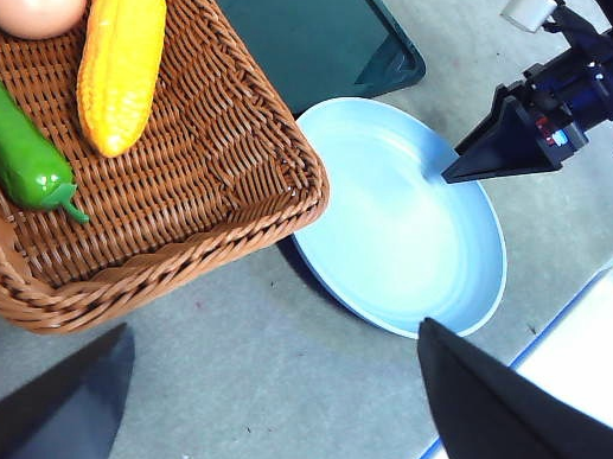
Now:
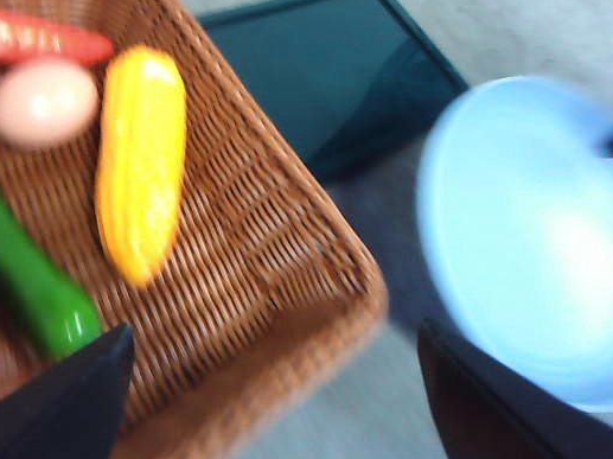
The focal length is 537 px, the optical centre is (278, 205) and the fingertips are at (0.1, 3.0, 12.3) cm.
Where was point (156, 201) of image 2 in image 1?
[133, 87]
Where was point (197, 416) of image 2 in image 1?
[155, 261]
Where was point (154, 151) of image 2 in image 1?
[135, 45]
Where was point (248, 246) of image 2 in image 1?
[211, 151]
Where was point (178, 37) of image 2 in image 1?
out of view
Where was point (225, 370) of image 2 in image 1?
[182, 241]
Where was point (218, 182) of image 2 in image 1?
[189, 94]
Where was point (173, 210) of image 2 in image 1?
[147, 100]
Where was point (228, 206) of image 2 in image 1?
[196, 115]
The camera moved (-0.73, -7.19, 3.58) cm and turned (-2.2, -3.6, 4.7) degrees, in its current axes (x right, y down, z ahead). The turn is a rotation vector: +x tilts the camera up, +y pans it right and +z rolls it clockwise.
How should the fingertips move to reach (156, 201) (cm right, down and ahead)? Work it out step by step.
Same point in image 1: (133, 87)
Lens distortion: small
With the camera's turn undone = (133, 87) rotated by (2.2, 3.6, -4.7) degrees = (158, 78)
Disparity in y = 78 − 201 = -123 px
Pixels from centre = 78 − 205 = -127 px
Depth = (focal length × move down − pixels from centre × move ahead) / disparity = (537 × (-7.19) − (-127) × 3.58) / (-123) = (-3861.03 − (-454.66)) / (-123) = -3406.37 / (-123) = 27.7 cm
Right of the camera = (x − centre x) × depth / focal length = (156 − 278) × 27.7 / 537 = -6.3 cm
Down from the camera = (y − centre y) × depth / focal length = (201 − 205) × 27.7 / 537 = -0.2 cm
Offset = (right, down, depth) − fingertips = (-6.3, -0.2, 27.7) − (0.1, 3.0, 12.3) = (-6.4, -3.2, 15.4) cm
Is that point where the fingertips would close? no
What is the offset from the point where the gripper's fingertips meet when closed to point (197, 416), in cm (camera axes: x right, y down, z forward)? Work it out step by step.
Same point in image 1: (155, 261)
Lens distortion: small
With the camera's turn undone = (155, 261) rotated by (2.2, 3.6, -4.7) degrees = (194, 248)
Disparity in y = 248 − 416 = -168 px
Pixels from centre = 248 − 205 = 43 px
Depth = (focal length × move down − pixels from centre × move ahead) / disparity = (537 × (-7.19) − 43 × 3.58) / (-168) = (-3861.03 − 153.94) / (-168) = -4014.97 / (-168) = 23.9 cm
Right of the camera = (x − centre x) × depth / focal length = (197 − 278) × 23.9 / 537 = -3.6 cm
Down from the camera = (y − centre y) × depth / focal length = (416 − 205) × 23.9 / 537 = 9.4 cm
Offset = (right, down, depth) − fingertips = (-3.6, 9.4, 23.9) − (0.1, 3.0, 12.3) = (-3.7, 6.4, 11.6) cm
Is that point where the fingertips would close? no
